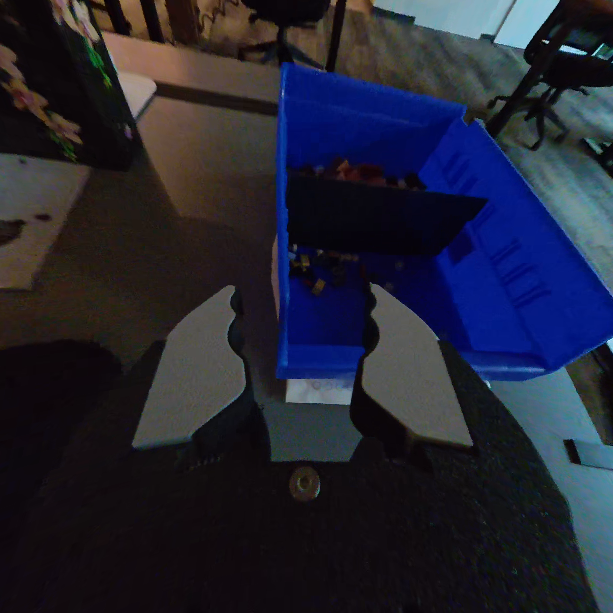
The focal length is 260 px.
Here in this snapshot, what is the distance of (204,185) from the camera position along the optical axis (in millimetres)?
310

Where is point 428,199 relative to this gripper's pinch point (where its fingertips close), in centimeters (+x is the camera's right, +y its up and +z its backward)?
(11.4, 8.9, -9.6)

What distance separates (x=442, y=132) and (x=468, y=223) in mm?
133

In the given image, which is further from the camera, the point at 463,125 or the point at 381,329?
the point at 463,125

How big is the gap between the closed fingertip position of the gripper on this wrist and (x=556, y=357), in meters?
0.193

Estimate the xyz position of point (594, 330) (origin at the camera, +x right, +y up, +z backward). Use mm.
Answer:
(189, -16, -168)

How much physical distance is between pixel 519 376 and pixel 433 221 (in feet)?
0.518

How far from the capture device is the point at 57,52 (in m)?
0.210

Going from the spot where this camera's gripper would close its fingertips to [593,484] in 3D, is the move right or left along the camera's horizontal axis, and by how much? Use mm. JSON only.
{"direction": "right", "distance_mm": 230}

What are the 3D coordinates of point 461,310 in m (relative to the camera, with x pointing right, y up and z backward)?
(0.159, -0.004, -0.265)

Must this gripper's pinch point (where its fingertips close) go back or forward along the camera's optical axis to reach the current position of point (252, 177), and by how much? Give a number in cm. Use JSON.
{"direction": "forward", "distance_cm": 18.7}

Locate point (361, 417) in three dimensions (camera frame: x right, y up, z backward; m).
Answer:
(0.016, -0.031, -0.073)

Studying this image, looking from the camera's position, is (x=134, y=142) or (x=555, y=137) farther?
(x=555, y=137)

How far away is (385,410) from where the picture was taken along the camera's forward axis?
67 mm

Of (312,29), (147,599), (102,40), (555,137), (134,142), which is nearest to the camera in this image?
(147,599)

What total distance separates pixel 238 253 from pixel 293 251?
5.7cm

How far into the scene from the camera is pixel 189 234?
0.270m

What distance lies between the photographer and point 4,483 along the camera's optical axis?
140 millimetres

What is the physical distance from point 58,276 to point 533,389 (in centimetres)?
44.2

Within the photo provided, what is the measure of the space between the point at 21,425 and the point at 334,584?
21.3cm

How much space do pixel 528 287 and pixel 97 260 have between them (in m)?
0.374

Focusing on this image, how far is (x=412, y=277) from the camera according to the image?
284 mm

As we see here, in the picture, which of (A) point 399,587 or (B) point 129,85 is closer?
(A) point 399,587

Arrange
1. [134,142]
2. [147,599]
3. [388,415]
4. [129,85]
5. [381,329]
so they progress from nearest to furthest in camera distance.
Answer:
1. [147,599]
2. [388,415]
3. [381,329]
4. [134,142]
5. [129,85]

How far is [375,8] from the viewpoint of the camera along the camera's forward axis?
3289mm

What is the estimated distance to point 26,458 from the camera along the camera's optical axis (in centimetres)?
14.7

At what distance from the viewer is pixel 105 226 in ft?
0.846
